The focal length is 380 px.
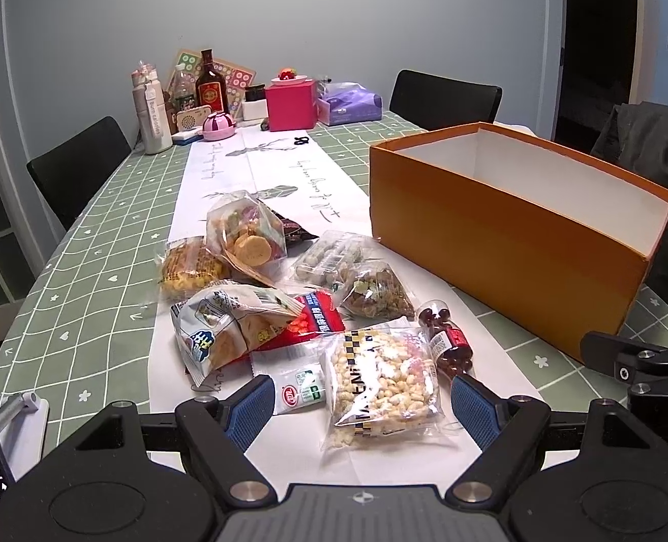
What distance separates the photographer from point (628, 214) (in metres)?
0.344

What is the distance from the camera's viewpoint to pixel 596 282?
0.757 feet

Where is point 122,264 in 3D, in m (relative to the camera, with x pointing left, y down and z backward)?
(0.281, -0.011, -0.450)

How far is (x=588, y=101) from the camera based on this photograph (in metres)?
2.288

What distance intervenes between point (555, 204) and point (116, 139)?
3.559 feet

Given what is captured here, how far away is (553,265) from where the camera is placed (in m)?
0.259

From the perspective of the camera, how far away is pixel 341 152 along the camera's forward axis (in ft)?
2.410

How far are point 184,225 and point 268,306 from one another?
30.8 cm

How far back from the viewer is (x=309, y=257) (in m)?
0.395

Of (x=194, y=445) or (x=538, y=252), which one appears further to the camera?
(x=538, y=252)

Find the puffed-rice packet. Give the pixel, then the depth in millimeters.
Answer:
[384,381], 241 millimeters

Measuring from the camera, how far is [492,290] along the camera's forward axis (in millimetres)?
323

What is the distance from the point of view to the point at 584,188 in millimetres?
385

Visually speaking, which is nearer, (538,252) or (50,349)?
(538,252)

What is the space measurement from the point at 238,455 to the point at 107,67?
1312 millimetres

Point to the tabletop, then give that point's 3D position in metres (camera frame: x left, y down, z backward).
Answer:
(81,277), at (0.344, 0.004, -0.434)

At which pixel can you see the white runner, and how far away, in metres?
[269,176], 0.651 metres

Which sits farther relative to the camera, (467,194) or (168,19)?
(168,19)

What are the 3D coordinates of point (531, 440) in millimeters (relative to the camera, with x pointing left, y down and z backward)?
(-44, 38, -71)

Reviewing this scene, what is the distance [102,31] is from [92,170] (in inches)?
20.64
